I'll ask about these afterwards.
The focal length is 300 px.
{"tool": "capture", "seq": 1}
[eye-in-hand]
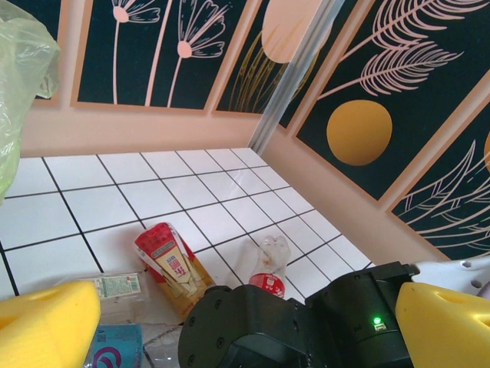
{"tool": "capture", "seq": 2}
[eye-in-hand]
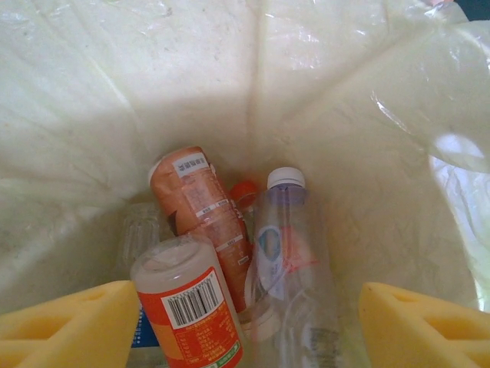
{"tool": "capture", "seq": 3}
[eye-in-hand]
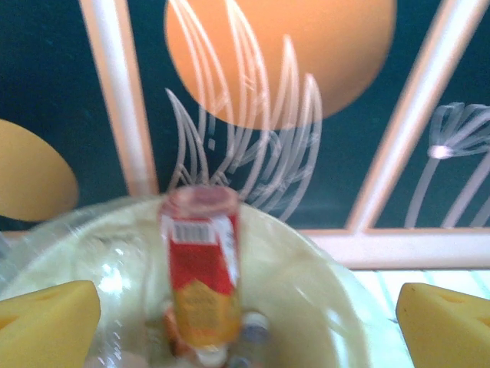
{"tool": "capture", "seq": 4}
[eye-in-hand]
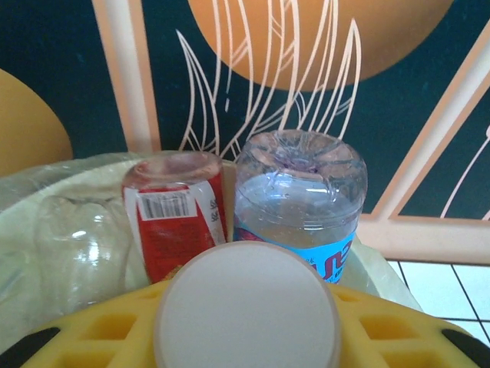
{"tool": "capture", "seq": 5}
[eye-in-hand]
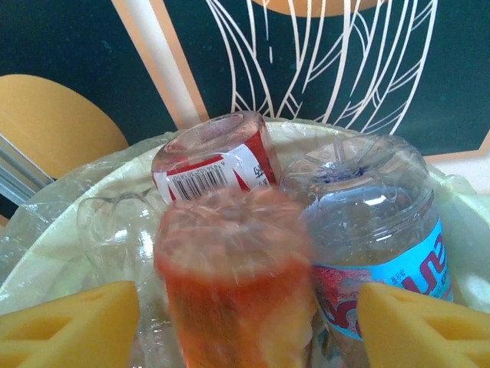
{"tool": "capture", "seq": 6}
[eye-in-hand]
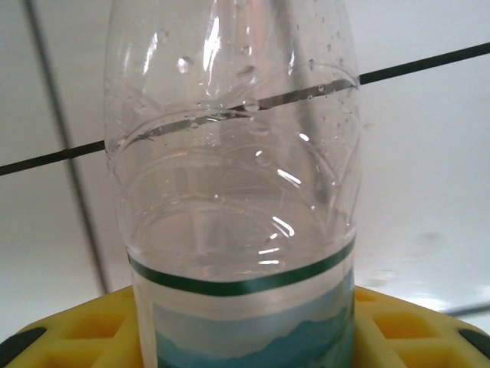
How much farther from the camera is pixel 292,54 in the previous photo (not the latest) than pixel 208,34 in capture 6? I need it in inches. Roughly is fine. 6
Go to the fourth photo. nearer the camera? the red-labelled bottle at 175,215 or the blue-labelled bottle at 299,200 blue-labelled bottle
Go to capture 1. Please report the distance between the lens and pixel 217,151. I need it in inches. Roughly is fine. 34
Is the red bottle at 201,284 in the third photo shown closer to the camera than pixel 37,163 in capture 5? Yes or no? Yes.
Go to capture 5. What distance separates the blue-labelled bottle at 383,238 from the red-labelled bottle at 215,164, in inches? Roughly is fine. 3
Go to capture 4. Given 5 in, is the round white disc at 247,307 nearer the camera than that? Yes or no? Yes.
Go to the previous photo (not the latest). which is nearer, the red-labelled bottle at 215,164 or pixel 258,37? red-labelled bottle at 215,164
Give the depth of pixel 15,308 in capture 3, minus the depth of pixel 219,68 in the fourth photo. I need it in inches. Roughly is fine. -9
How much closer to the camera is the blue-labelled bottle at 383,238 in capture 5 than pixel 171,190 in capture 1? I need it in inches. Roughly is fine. 20
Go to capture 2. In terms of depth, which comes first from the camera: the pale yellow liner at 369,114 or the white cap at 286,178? pale yellow liner
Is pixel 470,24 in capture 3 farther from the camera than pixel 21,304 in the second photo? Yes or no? Yes.
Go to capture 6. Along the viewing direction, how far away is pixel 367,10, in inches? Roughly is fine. 5
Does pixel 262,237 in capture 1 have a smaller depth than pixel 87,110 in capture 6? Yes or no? No.
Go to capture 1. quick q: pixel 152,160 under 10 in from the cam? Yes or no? No.
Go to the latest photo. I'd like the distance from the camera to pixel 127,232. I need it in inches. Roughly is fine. 5
